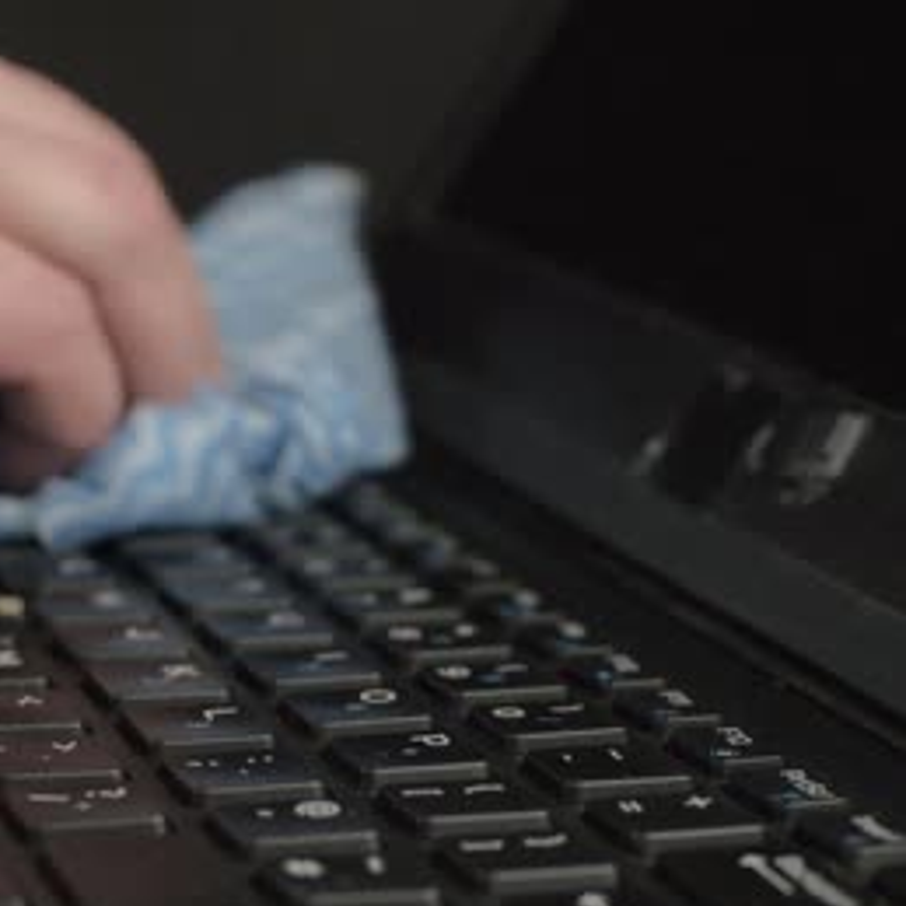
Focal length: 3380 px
Along its longest axis, the key cap near (x=676, y=823) measures 17mm.
The real-world length of the keyboard key near (x=529, y=865) comes to approximately 16mm.
